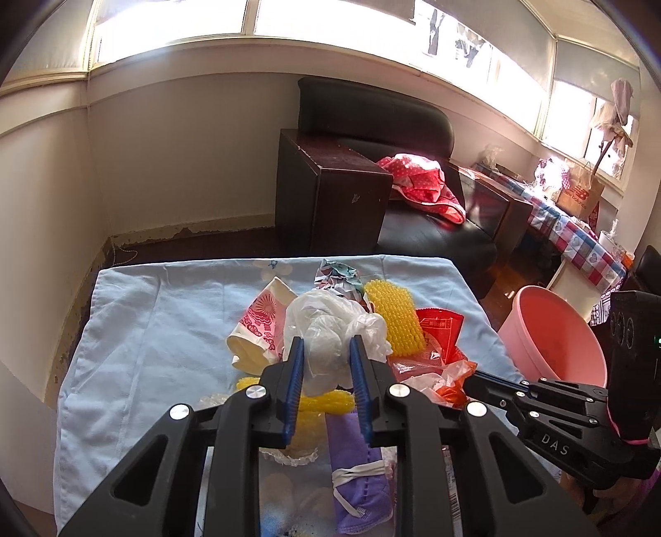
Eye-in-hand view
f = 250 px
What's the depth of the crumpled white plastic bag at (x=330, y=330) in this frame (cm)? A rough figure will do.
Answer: 13 cm
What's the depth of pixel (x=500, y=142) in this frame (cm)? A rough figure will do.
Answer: 140 cm
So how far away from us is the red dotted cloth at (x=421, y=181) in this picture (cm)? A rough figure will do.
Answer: 87 cm
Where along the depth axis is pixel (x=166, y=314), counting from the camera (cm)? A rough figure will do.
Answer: 24 cm
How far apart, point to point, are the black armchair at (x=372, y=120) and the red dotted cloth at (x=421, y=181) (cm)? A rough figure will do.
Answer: 35 cm
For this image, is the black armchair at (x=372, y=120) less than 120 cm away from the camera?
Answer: yes
